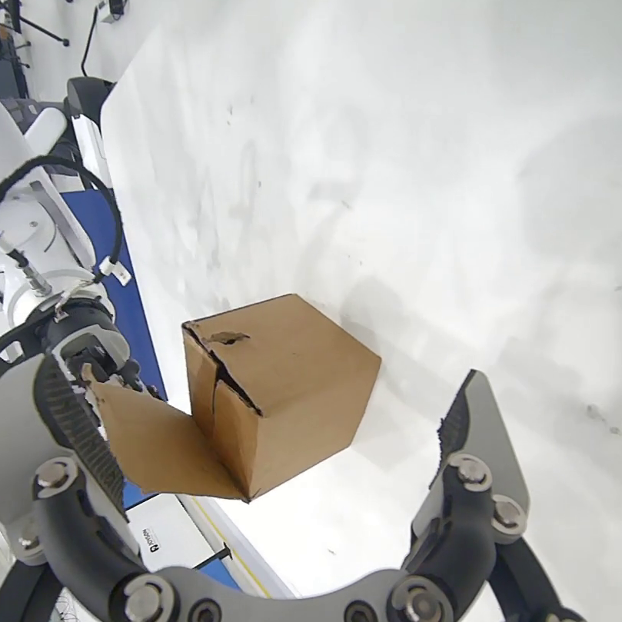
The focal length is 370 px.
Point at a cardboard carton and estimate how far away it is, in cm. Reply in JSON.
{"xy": [279, 382], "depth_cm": 18.0}
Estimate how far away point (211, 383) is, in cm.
19.7
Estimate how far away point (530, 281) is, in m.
0.129
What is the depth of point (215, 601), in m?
0.062
